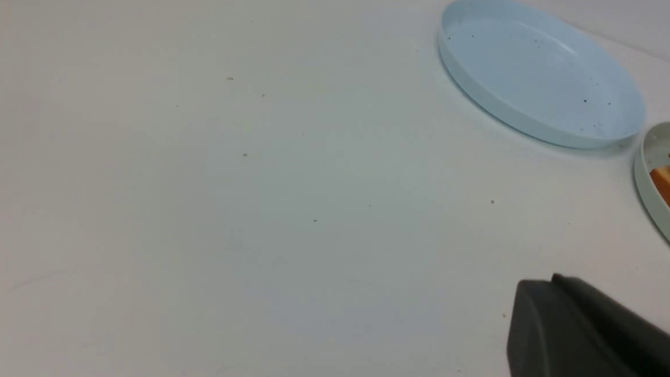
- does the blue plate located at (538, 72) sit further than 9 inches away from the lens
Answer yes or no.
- yes
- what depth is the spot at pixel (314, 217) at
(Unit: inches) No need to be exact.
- I'd say 11 inches.
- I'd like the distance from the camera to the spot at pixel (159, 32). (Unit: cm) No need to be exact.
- Roughly 34 centimeters.
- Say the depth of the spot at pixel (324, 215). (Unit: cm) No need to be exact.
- 28 centimeters, roughly.
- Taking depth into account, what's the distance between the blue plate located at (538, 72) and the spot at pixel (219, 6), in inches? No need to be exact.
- Around 11 inches, point to point.
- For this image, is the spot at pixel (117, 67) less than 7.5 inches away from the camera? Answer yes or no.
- no
